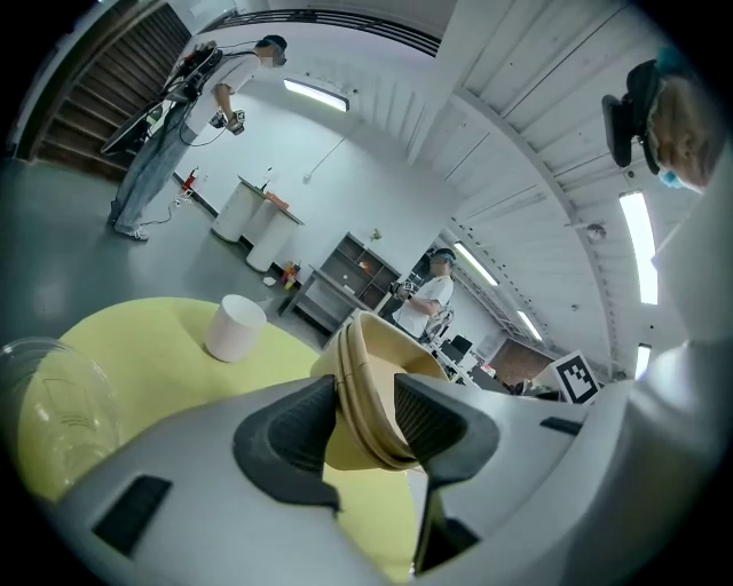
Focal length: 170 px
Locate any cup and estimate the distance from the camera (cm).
(235, 329), 21 centimetres
